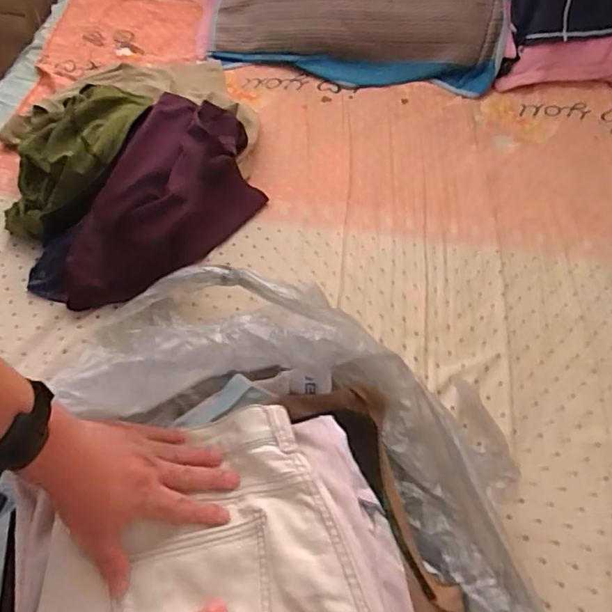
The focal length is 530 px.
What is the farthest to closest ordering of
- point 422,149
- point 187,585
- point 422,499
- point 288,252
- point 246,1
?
point 246,1, point 422,149, point 288,252, point 422,499, point 187,585

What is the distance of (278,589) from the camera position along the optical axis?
1.704ft

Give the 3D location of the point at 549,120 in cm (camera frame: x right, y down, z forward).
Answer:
(49.2, -38.2, 106.0)

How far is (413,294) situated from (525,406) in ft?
0.658

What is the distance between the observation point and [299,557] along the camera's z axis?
52.6 cm

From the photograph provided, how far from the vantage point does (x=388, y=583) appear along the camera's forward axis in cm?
53.2

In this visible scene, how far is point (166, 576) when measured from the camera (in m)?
0.532

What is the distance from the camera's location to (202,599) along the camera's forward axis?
1.714 feet

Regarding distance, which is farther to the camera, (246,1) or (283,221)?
(246,1)

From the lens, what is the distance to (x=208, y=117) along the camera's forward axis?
0.877 metres

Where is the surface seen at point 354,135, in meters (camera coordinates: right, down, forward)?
(0.094, -0.339, 1.006)

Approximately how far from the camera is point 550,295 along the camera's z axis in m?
0.827

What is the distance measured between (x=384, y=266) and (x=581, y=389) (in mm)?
302

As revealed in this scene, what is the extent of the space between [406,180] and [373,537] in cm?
61.9

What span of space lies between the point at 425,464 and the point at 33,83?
3.324ft

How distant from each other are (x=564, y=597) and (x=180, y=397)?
465 mm

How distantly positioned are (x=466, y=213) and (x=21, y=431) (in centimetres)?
74.3

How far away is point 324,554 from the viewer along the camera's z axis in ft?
1.732

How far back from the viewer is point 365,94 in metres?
1.095

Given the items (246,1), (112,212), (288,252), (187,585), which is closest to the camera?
(187,585)

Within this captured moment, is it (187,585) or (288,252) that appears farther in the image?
(288,252)

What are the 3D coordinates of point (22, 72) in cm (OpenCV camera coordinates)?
(-61.8, -50.8, 104.7)

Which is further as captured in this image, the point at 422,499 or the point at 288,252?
the point at 288,252
